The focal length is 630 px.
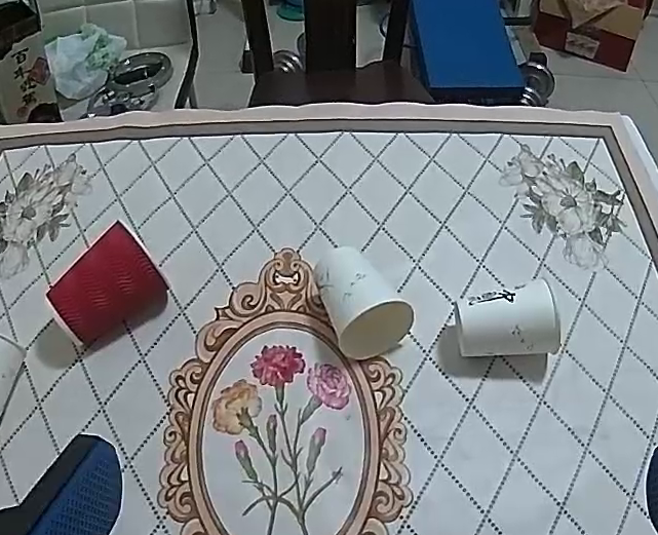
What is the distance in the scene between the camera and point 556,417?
0.544 m

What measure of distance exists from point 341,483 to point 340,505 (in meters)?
0.021

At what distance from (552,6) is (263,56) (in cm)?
124.9

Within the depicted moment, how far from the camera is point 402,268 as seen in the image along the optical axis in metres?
0.653

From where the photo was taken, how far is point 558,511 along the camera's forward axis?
490 millimetres

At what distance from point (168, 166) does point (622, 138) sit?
59.7 centimetres

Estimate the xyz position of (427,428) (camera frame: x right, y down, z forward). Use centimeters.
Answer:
(8.6, 14.3, 54.4)

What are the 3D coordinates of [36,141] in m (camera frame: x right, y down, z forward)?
(-0.407, -0.172, 0.799)

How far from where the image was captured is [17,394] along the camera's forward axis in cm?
56.9

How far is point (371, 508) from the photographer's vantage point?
501 millimetres

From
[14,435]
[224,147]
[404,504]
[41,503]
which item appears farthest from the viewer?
[224,147]

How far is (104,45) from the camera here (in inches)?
53.19

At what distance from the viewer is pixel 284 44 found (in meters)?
2.192

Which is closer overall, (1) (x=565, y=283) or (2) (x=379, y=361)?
(2) (x=379, y=361)

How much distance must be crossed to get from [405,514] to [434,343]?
6.75 inches

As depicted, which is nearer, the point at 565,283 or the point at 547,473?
the point at 547,473

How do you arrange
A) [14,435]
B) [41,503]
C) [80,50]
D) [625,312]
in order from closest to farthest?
[41,503]
[14,435]
[625,312]
[80,50]

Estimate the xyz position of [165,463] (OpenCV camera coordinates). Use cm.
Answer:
(-14.6, 17.2, 52.9)

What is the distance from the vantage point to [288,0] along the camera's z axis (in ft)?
7.558

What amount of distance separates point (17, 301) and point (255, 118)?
37.7 cm

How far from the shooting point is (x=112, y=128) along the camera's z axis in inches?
31.62

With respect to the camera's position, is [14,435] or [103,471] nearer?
[103,471]

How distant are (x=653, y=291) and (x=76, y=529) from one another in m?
0.660
